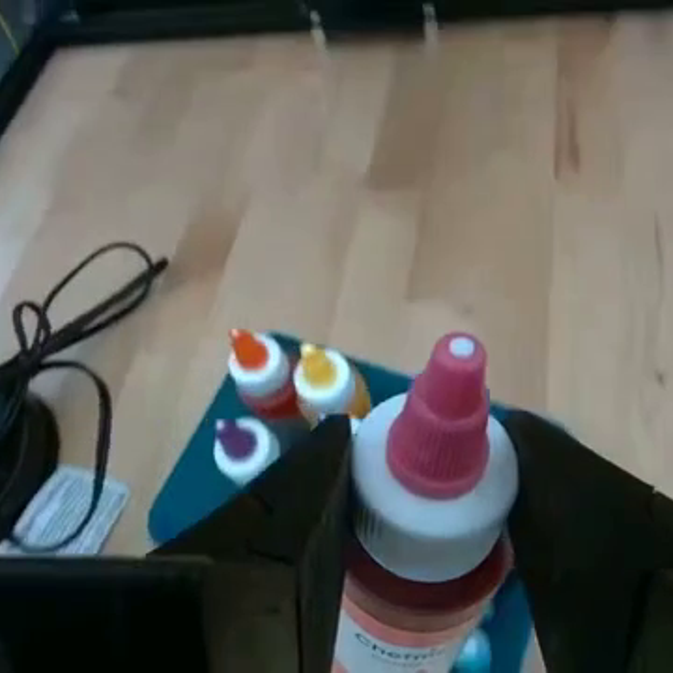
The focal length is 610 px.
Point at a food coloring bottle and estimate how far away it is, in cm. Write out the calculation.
Location: (434, 470)
Opposite edges: (356, 498), (506, 512)
Apparent span = sqrt((506 - 356)**2 + (512 - 498)**2) = 151 px
True span ~ 2.3 cm
Distance from the camera = focal length * true span / apparent span = 610 * 2.3 / 151 = 9.3 cm
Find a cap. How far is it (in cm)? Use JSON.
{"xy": [443, 400], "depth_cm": 8.3}
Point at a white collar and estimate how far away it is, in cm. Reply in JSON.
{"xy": [415, 563], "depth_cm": 9.4}
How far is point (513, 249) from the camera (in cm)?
42.5
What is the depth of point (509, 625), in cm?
27.6
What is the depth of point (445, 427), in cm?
8.4
